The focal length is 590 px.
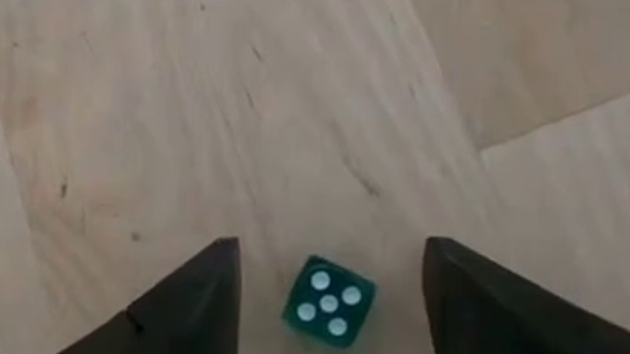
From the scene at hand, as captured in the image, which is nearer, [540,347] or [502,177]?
[540,347]

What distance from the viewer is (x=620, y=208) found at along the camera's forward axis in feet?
0.385

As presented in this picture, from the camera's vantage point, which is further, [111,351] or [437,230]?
[437,230]

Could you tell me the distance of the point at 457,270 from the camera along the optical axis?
0.093 meters

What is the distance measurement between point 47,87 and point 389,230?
0.078m

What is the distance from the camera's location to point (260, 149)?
120 mm

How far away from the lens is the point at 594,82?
0.400ft

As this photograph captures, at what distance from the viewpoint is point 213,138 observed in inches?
4.72

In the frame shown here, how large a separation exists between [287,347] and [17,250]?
5.8 cm

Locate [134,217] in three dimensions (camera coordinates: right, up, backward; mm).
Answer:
(-37, -8, -117)

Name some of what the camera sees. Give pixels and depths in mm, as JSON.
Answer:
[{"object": "small green die", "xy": [327, 302], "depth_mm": 110}]

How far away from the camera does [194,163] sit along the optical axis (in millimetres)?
119

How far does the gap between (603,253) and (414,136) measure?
1.65 inches

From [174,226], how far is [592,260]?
0.267ft

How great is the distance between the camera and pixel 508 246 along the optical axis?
0.381ft

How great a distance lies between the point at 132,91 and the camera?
0.121 metres

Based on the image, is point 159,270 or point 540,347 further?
point 159,270

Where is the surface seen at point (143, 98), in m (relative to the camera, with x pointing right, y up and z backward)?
(-0.036, 0.017, -0.121)
